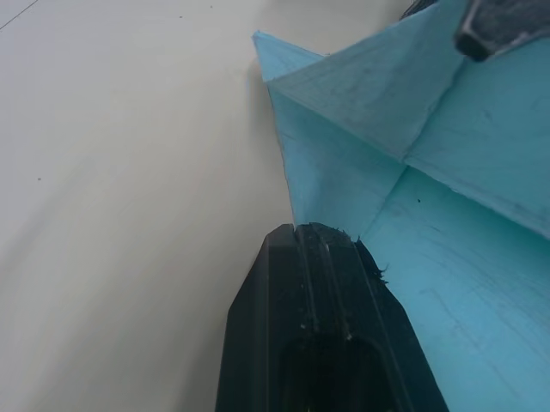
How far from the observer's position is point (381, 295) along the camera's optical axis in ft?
0.208

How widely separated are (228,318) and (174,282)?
1.55 inches

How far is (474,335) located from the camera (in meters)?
0.081

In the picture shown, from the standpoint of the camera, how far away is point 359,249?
73 millimetres

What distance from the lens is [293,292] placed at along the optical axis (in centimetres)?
6.1

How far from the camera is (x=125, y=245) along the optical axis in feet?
0.350

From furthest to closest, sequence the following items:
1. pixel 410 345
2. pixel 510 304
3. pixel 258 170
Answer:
1. pixel 258 170
2. pixel 510 304
3. pixel 410 345

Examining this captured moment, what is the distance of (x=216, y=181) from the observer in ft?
0.381

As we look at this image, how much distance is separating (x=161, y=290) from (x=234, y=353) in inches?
1.88

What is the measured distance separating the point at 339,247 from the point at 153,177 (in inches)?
3.02

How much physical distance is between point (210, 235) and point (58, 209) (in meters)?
0.054

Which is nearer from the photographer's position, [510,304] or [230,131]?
[510,304]

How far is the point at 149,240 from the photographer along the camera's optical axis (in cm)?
10.7

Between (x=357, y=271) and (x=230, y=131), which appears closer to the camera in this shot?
(x=357, y=271)

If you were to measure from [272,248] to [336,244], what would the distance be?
0.044 feet

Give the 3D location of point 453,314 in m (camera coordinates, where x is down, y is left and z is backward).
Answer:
(0.027, -0.045, -0.084)

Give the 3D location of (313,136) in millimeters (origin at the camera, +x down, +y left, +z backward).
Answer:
(-22, -12, -106)

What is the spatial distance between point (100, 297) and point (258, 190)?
5.7 centimetres

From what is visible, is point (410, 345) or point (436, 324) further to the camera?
point (436, 324)

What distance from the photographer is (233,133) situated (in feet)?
0.407

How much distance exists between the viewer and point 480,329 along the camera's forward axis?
0.082 meters

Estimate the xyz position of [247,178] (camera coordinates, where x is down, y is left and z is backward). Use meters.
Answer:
(-0.009, 0.010, -0.114)

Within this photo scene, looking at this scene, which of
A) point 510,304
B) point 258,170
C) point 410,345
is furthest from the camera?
point 258,170
